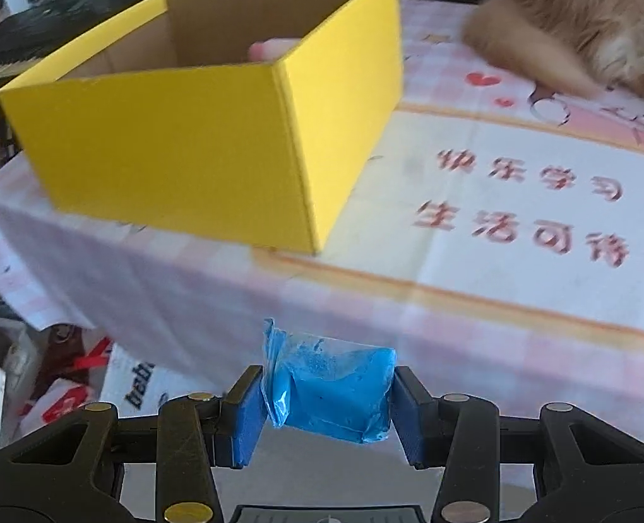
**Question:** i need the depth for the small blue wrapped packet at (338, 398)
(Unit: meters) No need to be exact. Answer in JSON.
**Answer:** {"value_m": 0.13}

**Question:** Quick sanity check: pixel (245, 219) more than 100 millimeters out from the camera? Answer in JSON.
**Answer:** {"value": true}

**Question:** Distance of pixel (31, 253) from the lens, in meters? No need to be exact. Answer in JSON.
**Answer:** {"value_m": 0.43}

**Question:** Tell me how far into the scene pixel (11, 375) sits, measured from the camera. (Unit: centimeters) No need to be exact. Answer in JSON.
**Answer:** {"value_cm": 103}

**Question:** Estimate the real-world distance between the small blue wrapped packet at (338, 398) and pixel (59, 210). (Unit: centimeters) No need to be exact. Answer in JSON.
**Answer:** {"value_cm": 32}

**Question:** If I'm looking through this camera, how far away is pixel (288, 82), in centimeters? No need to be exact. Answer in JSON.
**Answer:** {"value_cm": 20}

